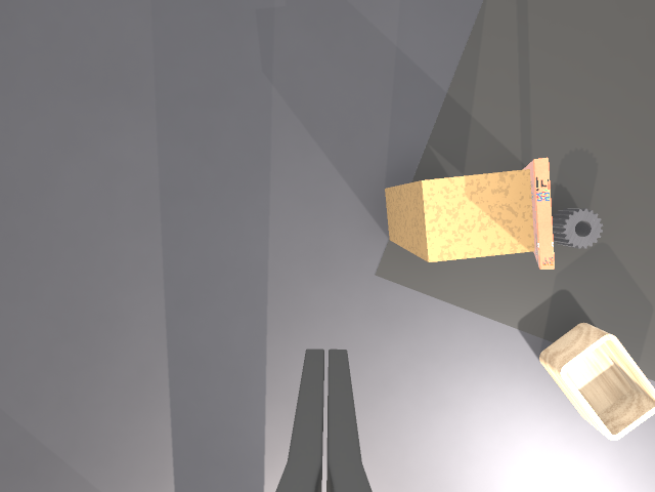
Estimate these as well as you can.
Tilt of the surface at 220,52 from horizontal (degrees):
0
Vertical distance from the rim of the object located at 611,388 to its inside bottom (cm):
2.9
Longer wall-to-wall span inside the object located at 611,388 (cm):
6.5
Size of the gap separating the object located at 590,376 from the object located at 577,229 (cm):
6.5
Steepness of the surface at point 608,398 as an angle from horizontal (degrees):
1
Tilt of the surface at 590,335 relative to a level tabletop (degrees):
90
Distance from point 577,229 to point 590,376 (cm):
12.2
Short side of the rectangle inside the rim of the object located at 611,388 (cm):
4.1
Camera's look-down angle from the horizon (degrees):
84
